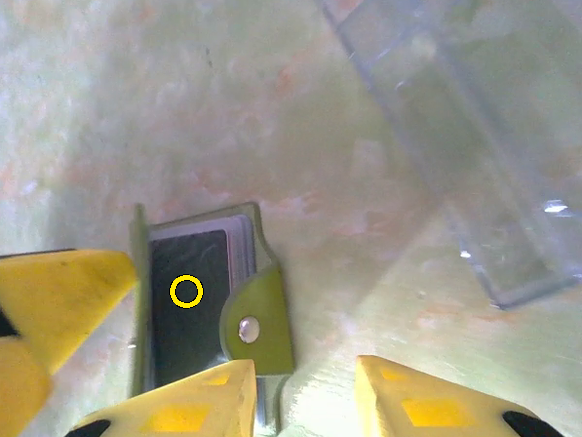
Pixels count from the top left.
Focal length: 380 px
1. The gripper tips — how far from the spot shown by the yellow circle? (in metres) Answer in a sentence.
The straight-line distance between the gripper tips and the spot shown by the yellow circle is 0.119 meters.
